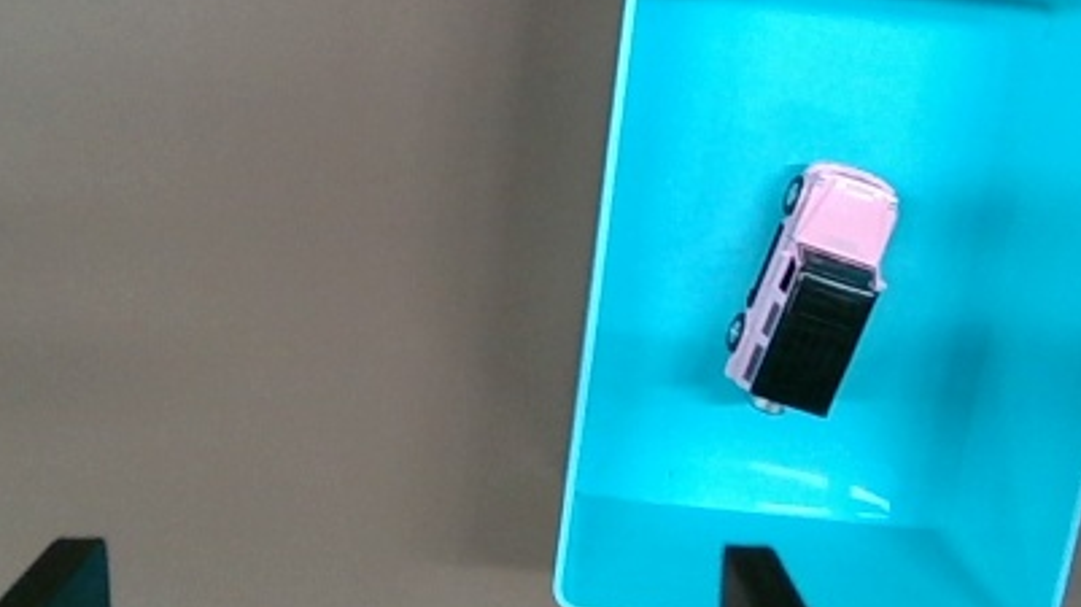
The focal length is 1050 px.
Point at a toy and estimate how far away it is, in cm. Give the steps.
Location: (796, 330)
Opposite edges: (765, 407), (863, 171)
Apparent size = sqrt((863 - 765)^2 + (407 - 171)^2) = 256 px
Physical size ≈ 13.0 cm
Distance from the camera = focal length * physical size / apparent size = 1050 * 13.0 / 256 = 53.3 cm
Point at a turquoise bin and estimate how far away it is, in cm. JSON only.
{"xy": [1012, 95], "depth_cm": 54.3}
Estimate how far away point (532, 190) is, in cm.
55.8
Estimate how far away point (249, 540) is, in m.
0.601
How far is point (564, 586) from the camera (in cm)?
50.0
